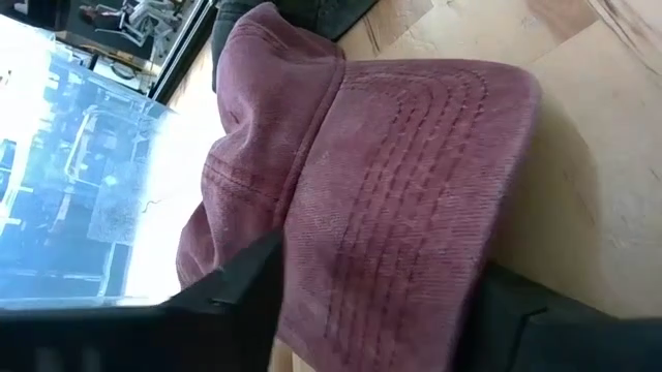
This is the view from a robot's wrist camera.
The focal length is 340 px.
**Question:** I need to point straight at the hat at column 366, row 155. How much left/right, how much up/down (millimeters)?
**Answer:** 0 mm right and 29 mm up should do it.

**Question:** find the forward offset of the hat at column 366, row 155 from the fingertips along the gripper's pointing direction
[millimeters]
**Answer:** 6 mm in the pointing direction.

